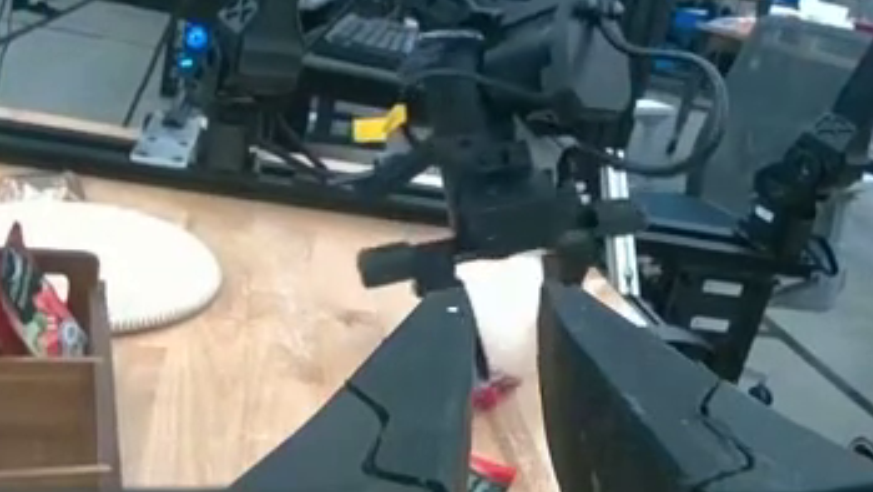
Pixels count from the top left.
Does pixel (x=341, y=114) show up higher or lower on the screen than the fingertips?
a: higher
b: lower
a
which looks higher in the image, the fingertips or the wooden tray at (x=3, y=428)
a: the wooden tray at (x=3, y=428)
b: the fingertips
b
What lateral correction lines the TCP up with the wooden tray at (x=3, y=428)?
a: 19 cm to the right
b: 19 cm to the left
b
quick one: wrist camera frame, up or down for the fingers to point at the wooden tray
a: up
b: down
b
